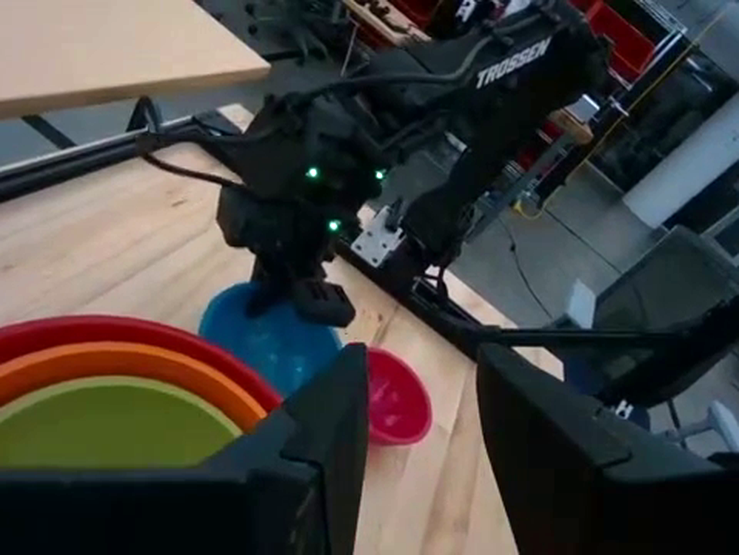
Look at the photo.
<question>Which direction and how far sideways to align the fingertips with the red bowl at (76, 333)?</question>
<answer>8.2 inches to the left</answer>
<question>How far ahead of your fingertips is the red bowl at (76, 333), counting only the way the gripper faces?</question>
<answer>About 7.4 inches</answer>
